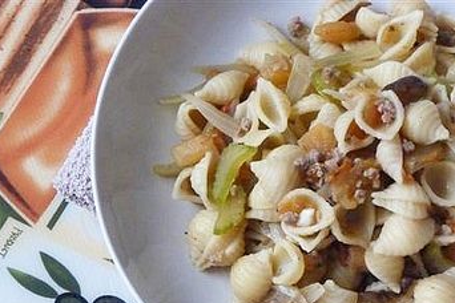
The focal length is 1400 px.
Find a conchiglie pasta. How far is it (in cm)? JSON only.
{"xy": [423, 124], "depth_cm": 57.0}
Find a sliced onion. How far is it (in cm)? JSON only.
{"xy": [214, 116], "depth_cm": 60.2}
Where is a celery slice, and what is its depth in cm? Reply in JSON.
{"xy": [229, 169], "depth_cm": 58.9}
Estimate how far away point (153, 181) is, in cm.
61.5
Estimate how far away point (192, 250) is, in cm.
60.1
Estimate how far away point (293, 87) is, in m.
0.603
